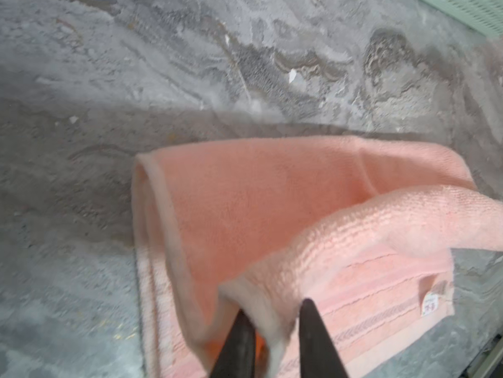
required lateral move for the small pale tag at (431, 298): right
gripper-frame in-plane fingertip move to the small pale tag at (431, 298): right 6.8 inches, down 7.1 inches
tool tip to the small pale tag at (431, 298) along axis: 5.8 inches
